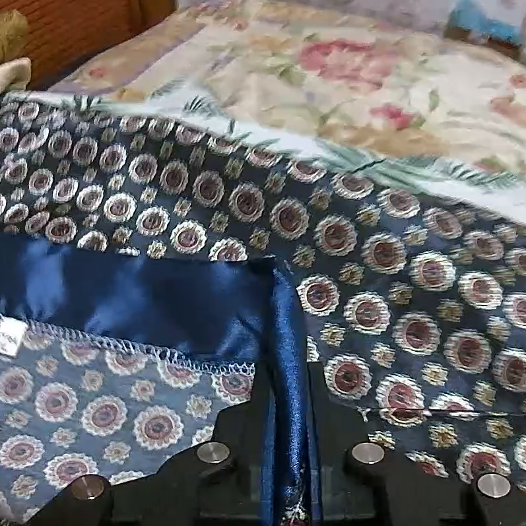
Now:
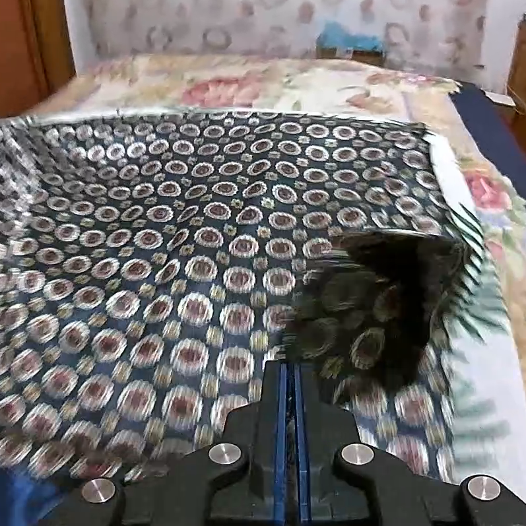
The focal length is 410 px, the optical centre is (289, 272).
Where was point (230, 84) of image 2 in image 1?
[357, 52]
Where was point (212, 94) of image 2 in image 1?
[335, 60]
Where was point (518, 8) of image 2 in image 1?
out of view
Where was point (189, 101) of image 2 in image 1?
[308, 64]
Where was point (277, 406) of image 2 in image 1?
on the gripper
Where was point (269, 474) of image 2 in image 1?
on the gripper
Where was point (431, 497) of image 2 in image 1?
on the gripper
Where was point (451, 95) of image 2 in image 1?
out of view
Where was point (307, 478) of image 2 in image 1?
on the gripper
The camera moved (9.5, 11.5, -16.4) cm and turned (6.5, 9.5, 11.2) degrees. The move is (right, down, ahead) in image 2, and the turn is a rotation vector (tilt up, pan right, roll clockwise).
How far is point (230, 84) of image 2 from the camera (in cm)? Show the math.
In image 1: (357, 52)
Lens distortion: too large to triangulate
Estimated depth ≈ 119.7 cm
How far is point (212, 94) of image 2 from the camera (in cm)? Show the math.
In image 1: (335, 60)
Lens distortion: too large to triangulate
Estimated depth ≈ 115.0 cm
